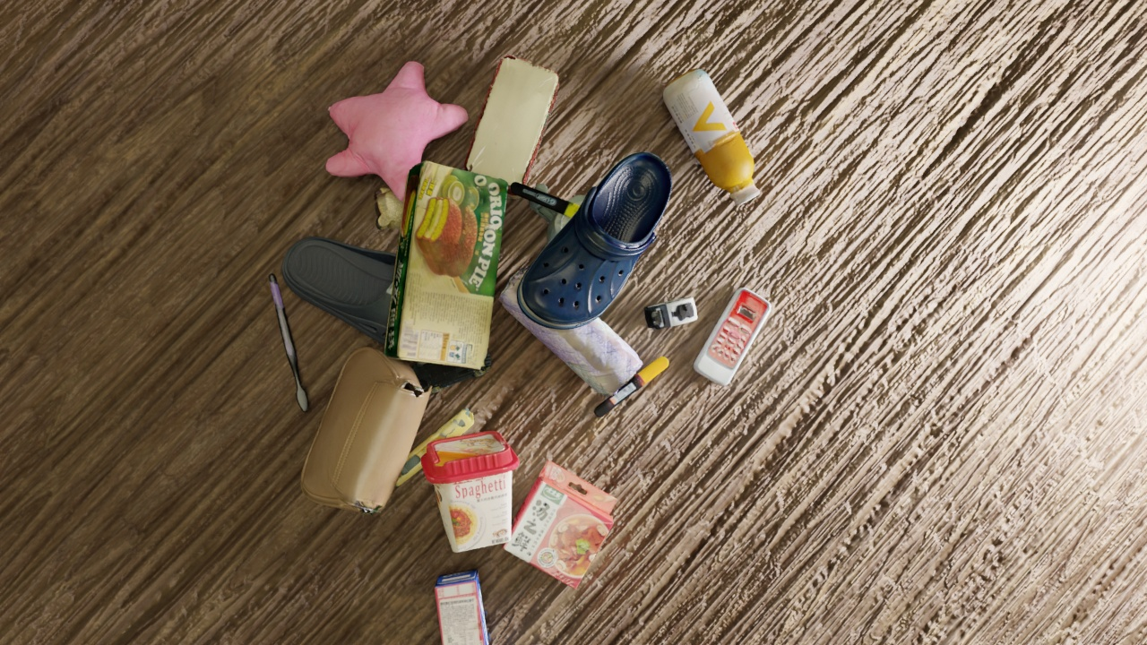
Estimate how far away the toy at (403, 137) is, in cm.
107.1
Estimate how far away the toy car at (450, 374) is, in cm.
108.9
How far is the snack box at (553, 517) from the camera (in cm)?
109.2
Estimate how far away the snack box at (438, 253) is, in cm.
101.1
